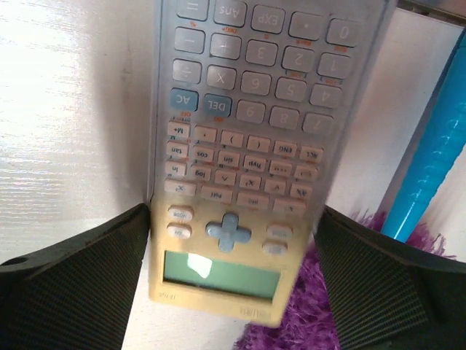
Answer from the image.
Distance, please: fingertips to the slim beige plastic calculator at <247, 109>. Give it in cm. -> About 6.2 centimetres.
